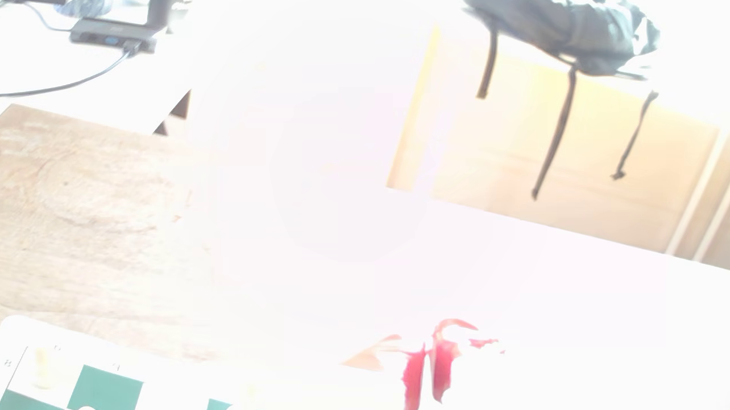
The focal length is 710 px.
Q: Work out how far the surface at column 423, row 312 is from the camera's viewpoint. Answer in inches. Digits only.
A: 17.8
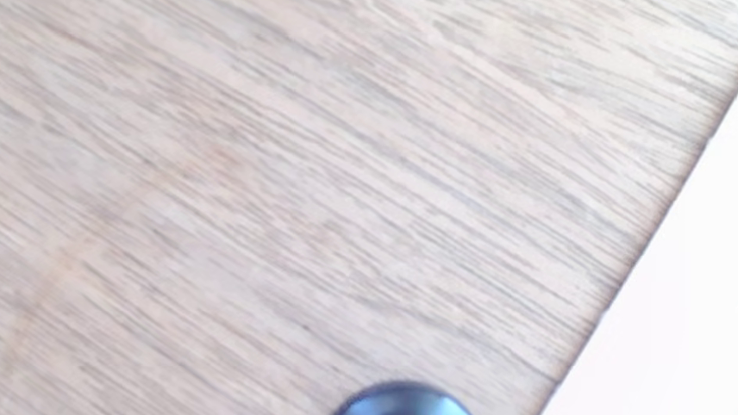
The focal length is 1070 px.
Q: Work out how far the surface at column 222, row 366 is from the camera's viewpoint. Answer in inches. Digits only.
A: 4.9
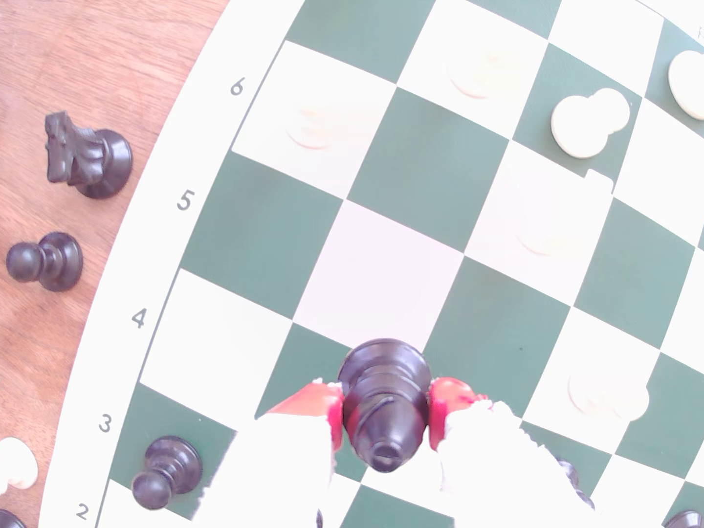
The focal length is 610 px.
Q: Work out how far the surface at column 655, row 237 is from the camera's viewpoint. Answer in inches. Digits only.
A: 6.9
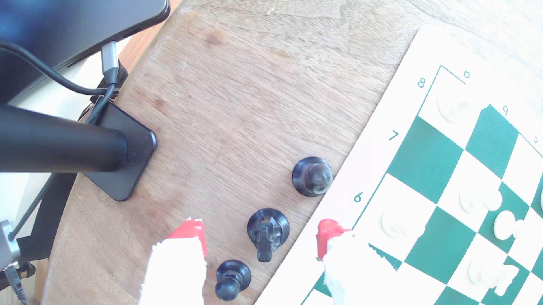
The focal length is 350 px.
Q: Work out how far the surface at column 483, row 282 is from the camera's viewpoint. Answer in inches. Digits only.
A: 7.0
